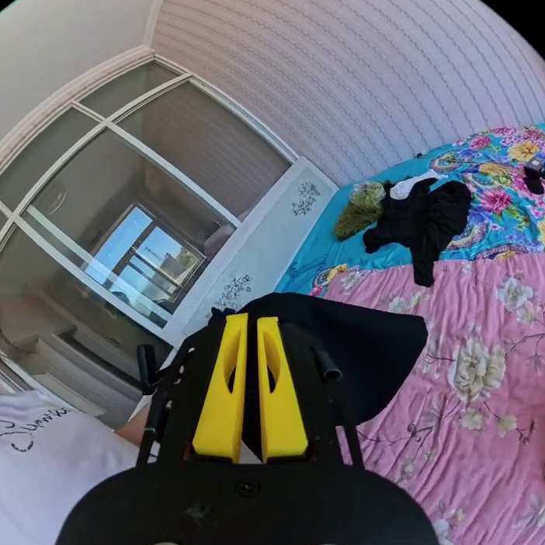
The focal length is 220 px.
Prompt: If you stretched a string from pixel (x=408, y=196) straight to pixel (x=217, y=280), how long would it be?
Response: Looks like 5 feet.

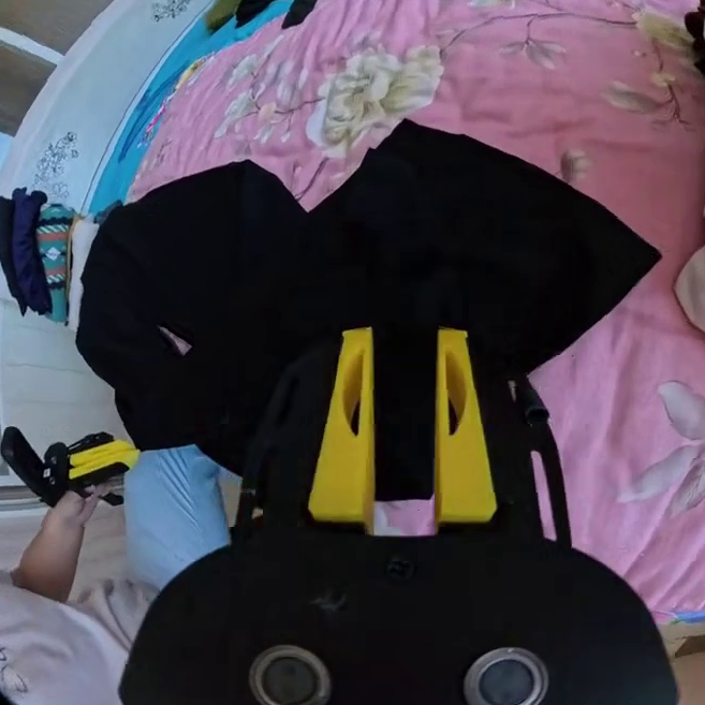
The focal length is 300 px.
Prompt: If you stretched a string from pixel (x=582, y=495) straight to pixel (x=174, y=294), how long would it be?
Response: Looks like 2 feet.

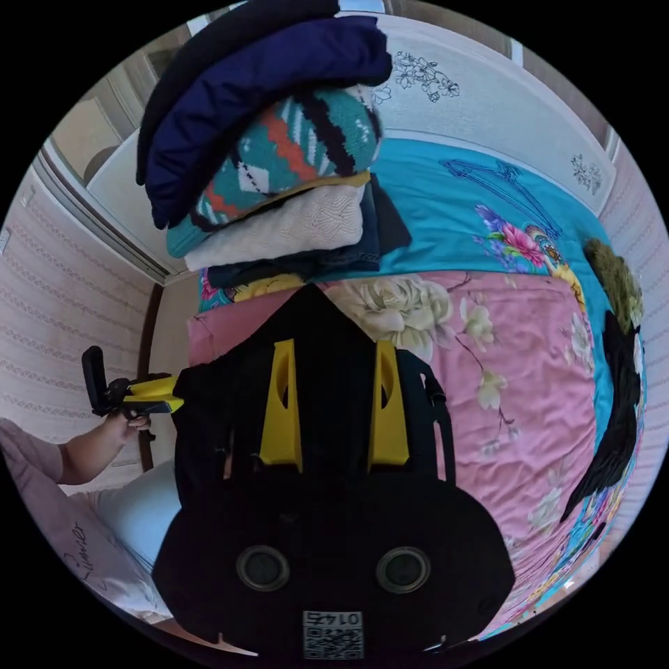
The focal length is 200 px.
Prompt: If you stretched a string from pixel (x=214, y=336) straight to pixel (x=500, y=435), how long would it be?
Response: Looks like 2 feet.

